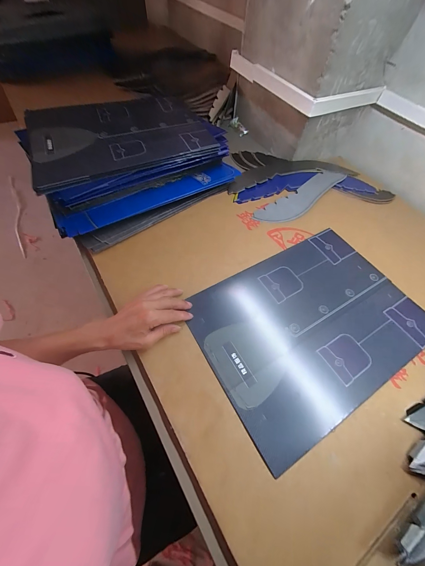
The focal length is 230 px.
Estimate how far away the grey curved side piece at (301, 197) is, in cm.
58.1
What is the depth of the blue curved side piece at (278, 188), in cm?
59.4
